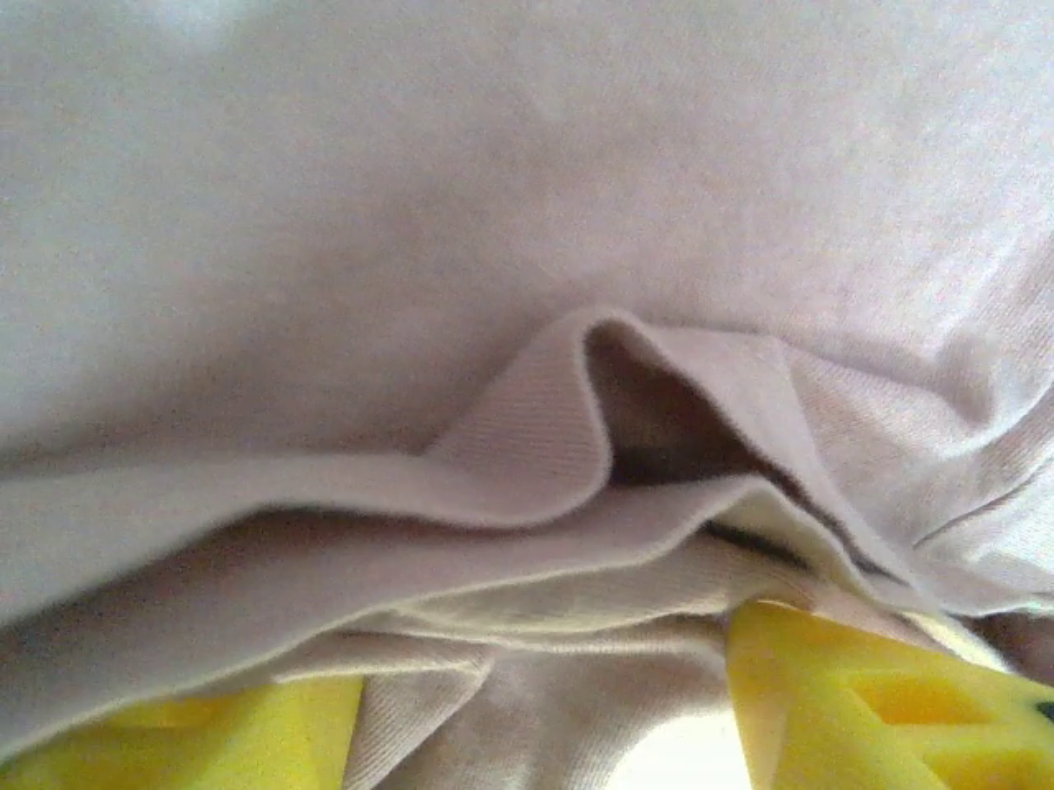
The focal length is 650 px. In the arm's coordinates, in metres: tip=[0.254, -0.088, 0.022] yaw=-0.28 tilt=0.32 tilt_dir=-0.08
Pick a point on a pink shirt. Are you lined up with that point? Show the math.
Pink shirt: at (496, 247)
Going straight down, the gripper lands at: (544, 639)
Gap right in the picture ≈ -0.002 m
Gap up in the picture ≈ 0.055 m
Picture right, in the arm's axes = (cos(yaw), sin(yaw)) = (cos(-0.28), sin(-0.28)) = (0.961, -0.276)
Picture up, in the arm's axes = (-sin(yaw), cos(yaw)) = (0.276, 0.961)
Move = gap right × picture right + gap up × picture up = -0.002 × (0.961, -0.276) + 0.055 × (0.276, 0.961) = (0.013, 0.053) m
Goal = tip + move = (0.254, -0.088) + (0.013, 0.053) = (0.267, -0.035) m
Distance to move = √(0.013² + 0.053²) = 0.055 m
Lined up (within 0.02 m)? 0.055 ≥ 0.02, so no
